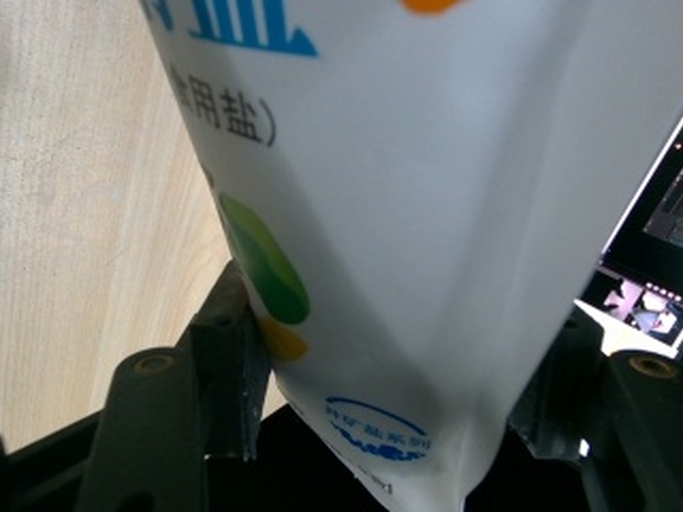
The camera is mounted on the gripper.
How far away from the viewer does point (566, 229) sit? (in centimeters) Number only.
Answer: 5.6
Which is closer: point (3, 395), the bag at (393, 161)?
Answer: bag at (393, 161)
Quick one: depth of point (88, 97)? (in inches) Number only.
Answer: 6.7
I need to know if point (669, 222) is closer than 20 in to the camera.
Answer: no
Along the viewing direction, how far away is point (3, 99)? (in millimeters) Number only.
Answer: 148
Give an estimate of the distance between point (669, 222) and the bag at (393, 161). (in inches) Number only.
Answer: 64.8
